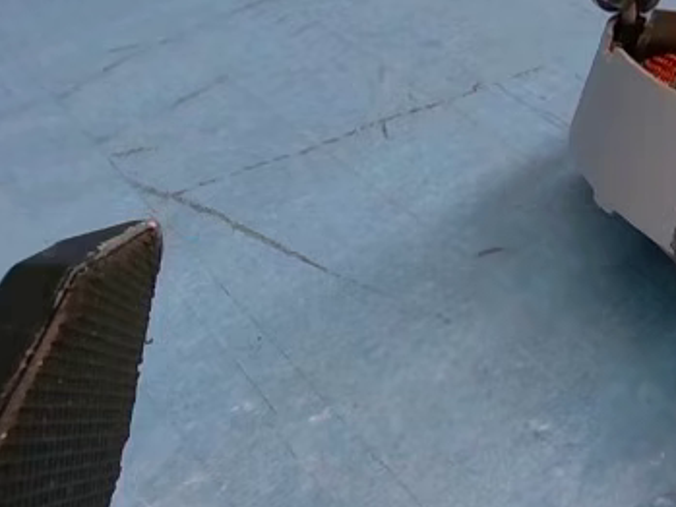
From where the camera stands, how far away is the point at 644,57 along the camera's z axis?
0.550 ft

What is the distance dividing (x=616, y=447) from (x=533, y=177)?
73mm

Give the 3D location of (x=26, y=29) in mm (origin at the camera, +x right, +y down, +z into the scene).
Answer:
(-110, -79, 265)

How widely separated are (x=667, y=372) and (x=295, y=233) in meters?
0.086

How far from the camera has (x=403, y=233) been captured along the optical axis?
0.179 m

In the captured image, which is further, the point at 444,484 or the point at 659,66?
the point at 659,66

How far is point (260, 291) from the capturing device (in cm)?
17.1

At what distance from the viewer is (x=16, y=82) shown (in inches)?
9.49

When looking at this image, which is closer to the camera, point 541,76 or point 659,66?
point 659,66

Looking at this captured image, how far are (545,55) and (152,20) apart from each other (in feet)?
0.441

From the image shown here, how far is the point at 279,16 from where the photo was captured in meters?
0.255

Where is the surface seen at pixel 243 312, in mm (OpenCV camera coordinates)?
(-20, 13, 168)

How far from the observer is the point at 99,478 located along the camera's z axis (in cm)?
8.5

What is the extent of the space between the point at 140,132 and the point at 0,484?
16.4 cm

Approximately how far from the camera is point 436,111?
8.29 inches

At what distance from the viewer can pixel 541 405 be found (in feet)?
0.474

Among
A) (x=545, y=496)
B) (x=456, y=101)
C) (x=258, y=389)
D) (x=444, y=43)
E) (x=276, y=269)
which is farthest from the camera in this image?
(x=444, y=43)

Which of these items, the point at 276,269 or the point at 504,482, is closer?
the point at 504,482

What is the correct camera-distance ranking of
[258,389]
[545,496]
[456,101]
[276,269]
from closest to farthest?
1. [545,496]
2. [258,389]
3. [276,269]
4. [456,101]

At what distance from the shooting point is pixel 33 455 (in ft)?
0.228

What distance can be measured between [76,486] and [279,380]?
7.8cm

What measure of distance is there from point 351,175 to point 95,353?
0.120 m

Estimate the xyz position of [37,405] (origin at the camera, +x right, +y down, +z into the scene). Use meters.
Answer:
(-0.027, 0.014, 0.070)
